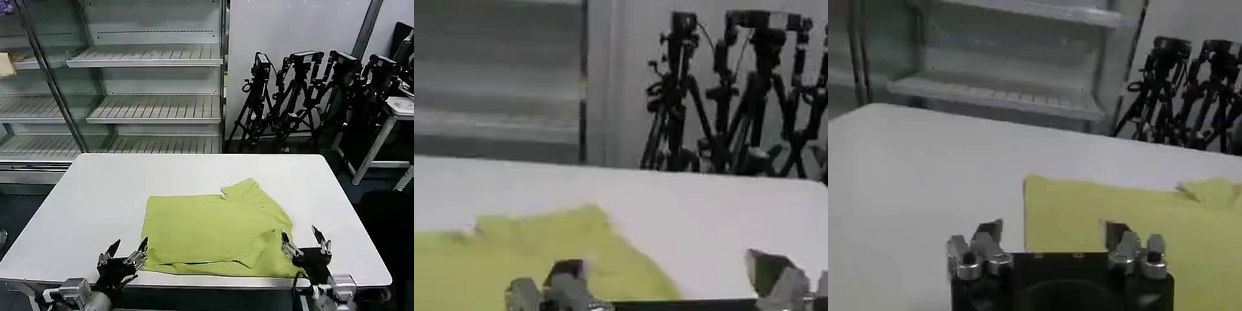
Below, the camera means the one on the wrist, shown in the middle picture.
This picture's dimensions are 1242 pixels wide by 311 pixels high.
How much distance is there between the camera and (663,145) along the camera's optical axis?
127.2 centimetres

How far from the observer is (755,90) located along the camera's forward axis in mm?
1255

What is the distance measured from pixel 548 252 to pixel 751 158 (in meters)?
1.003

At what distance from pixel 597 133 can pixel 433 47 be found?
2.115 feet

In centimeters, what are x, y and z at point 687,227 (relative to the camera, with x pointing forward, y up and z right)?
(51.2, -9.0, 8.3)

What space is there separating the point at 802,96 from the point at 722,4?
1.627ft

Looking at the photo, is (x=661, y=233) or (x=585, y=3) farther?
(x=585, y=3)

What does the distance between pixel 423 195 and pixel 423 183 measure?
39 mm

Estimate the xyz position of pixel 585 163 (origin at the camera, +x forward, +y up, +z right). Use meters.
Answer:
(1.094, -0.022, -0.089)

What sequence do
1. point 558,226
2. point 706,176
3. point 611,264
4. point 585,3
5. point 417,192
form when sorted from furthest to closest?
point 585,3 → point 706,176 → point 417,192 → point 558,226 → point 611,264

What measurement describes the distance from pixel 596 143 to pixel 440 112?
488mm

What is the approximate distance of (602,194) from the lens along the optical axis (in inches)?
24.01

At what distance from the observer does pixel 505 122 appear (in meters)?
1.219

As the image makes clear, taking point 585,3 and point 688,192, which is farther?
point 585,3

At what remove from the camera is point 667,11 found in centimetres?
163.3

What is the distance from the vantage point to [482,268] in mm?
413

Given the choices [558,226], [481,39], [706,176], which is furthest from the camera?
[481,39]

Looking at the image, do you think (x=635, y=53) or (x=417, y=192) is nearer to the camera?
(x=417, y=192)

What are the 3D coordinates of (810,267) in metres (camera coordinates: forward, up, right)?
(0.432, -0.122, 0.207)

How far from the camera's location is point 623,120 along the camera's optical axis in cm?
172.1

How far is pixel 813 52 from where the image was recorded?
1.549 meters

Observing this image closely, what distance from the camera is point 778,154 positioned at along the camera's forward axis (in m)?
1.389

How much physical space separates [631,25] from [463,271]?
4.576 ft
